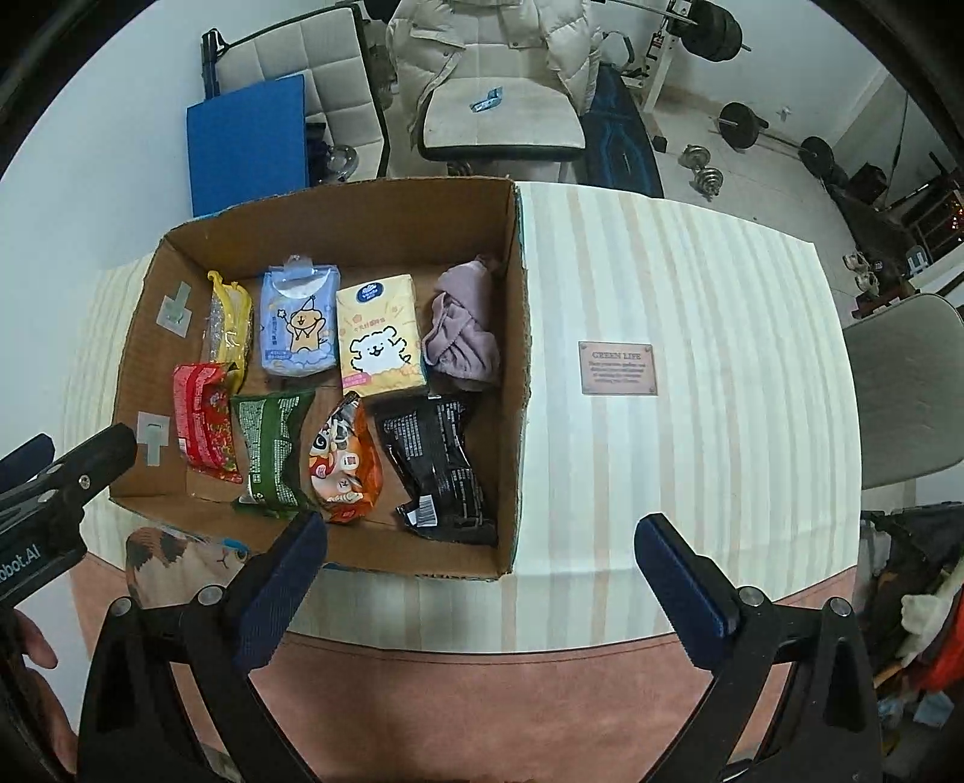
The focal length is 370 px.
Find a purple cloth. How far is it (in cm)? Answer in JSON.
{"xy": [460, 346], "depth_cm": 26.4}
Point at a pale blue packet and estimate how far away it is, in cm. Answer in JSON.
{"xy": [299, 324], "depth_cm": 28.9}
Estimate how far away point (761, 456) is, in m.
0.298
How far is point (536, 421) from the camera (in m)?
0.308
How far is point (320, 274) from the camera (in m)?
0.293
